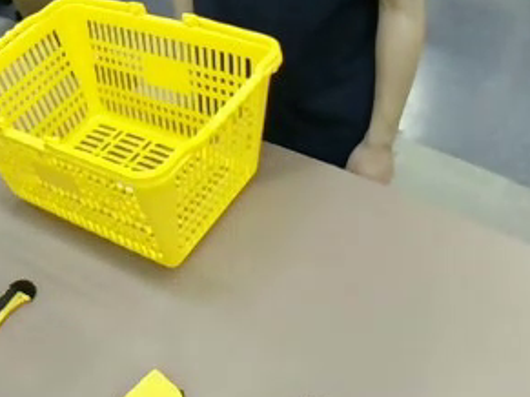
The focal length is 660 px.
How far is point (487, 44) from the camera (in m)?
2.45
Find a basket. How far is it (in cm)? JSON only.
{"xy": [115, 113], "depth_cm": 94.3}
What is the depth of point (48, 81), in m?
0.88
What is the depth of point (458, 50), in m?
2.45
